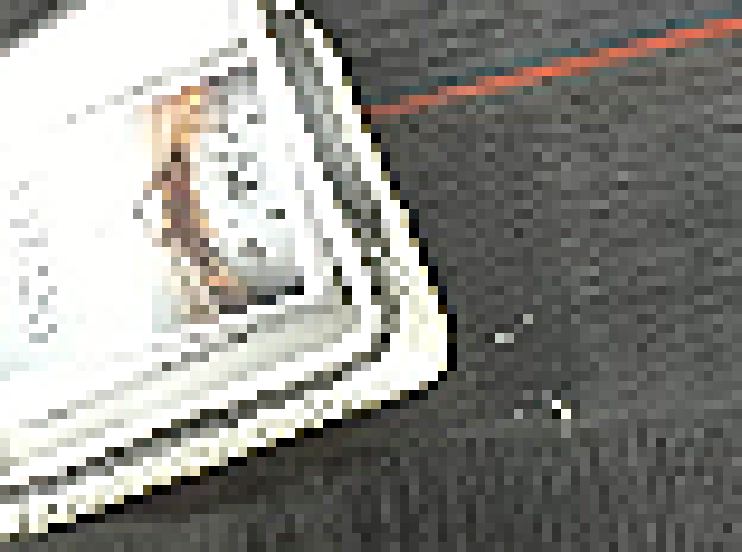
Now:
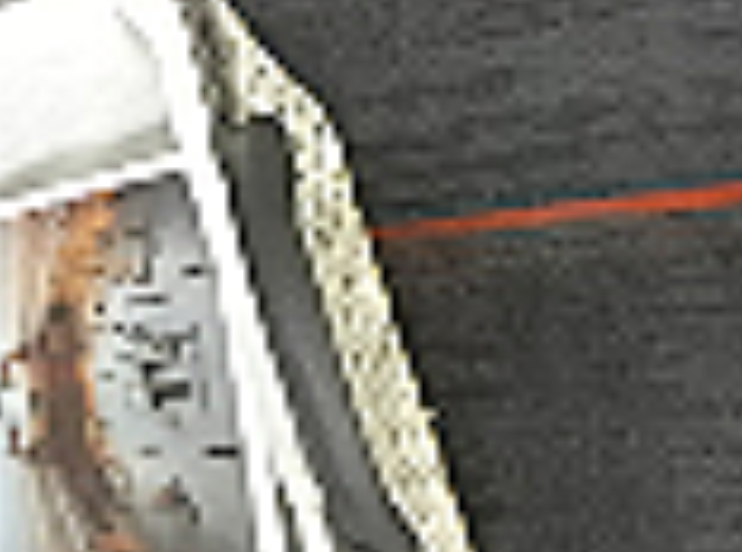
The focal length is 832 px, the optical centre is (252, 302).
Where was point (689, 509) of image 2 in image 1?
[566, 255]
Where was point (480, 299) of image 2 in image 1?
[436, 144]
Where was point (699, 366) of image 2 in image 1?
[568, 169]
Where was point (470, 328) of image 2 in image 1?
[430, 162]
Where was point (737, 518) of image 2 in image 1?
[595, 257]
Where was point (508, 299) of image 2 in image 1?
[453, 142]
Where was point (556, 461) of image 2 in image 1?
[488, 238]
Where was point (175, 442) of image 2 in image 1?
[249, 215]
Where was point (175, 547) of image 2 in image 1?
[254, 274]
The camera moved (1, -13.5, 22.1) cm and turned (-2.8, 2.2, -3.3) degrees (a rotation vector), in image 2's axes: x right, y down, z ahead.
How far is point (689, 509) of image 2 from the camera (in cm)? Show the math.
Same point in image 1: (566, 255)
Lens distortion: small
Corrected for the turn = (566, 255) rotated by (2.8, -2.2, 3.3) degrees = (534, 232)
Parallax in y = 232 - 509 = -277 px
Pixels from centre = 232 - 302 = -70 px
Depth = (focal length × move down - pixels from centre × move ahead) / parallax = (832 × (-13.5) - (-70) × 22.1) / (-277) = (-11232 - (-1547)) / (-277) = -9685 / (-277) = 35.0 cm
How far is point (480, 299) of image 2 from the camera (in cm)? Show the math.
Same point in image 1: (436, 144)
Lens distortion: small
Corrected for the turn = (436, 144) rotated by (2.8, -2.2, 3.3) degrees = (414, 113)
Parallax in y = 113 - 299 = -186 px
Pixels from centre = 113 - 302 = -189 px
Depth = (focal length × move down - pixels from centre × move ahead) / parallax = (832 × (-13.5) - (-189) × 22.1) / (-186) = (-11232 - (-4176.9)) / (-186) = -7055.1 / (-186) = 37.9 cm
